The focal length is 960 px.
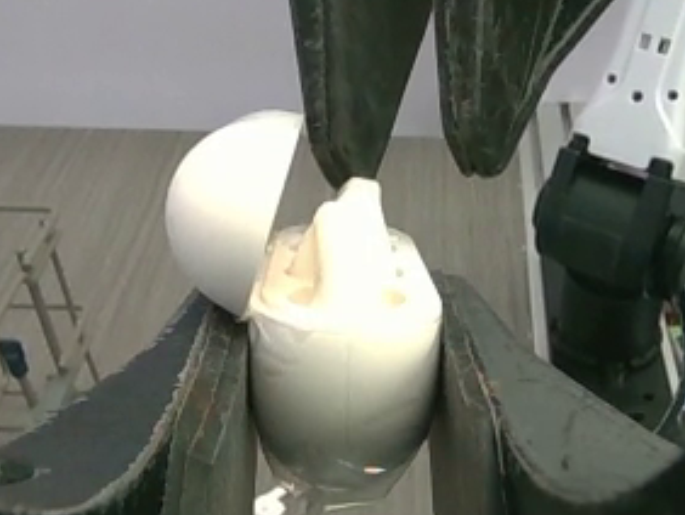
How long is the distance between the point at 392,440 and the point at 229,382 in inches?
0.92

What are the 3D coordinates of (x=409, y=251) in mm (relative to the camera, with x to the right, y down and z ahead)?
(9, -1, 124)

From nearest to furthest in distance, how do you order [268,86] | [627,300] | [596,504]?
1. [596,504]
2. [627,300]
3. [268,86]

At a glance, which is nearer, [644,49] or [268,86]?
[644,49]

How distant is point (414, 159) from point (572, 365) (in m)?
0.269

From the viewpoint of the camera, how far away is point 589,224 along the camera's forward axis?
513 millimetres

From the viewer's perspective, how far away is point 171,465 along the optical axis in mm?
77

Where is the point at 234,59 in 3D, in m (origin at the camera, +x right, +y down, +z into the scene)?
(-0.096, -0.178, 0.846)

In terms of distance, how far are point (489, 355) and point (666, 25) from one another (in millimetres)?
435

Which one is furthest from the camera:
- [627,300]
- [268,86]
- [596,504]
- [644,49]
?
[268,86]

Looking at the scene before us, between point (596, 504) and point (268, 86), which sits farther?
point (268, 86)

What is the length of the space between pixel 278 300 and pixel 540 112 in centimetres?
76.8

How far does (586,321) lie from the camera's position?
563 mm

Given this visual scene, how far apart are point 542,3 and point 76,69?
0.775m

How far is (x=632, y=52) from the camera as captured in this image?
49.9cm

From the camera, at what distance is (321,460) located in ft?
0.376

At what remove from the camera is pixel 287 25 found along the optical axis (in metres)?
0.822

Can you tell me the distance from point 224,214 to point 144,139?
74.6cm

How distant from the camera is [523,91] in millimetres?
150

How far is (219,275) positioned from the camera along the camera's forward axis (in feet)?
0.378

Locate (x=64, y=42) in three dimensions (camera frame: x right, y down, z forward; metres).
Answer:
(-0.252, -0.195, 0.855)

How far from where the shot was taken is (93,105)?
893mm

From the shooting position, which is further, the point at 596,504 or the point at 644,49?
the point at 644,49
